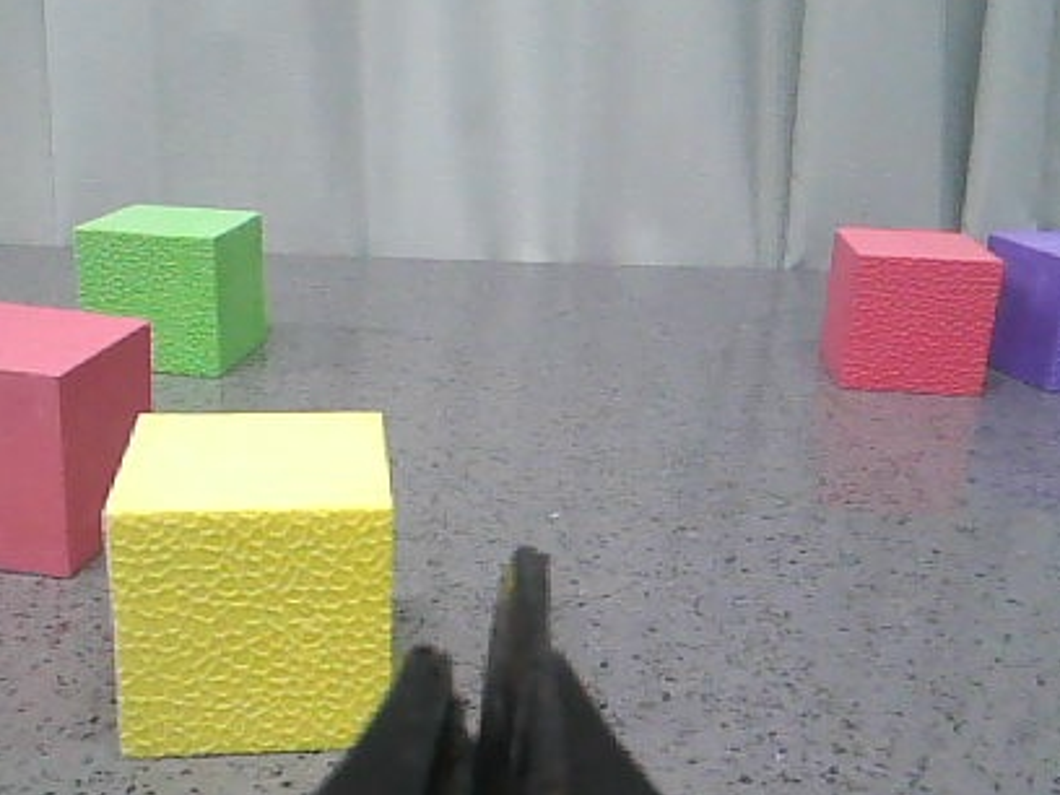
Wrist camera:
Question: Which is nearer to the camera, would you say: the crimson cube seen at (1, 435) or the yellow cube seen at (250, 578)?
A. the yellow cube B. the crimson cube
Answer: A

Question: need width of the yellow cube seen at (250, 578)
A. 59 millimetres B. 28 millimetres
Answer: A

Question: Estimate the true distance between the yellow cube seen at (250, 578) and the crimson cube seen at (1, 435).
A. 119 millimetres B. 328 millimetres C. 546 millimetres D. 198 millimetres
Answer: A

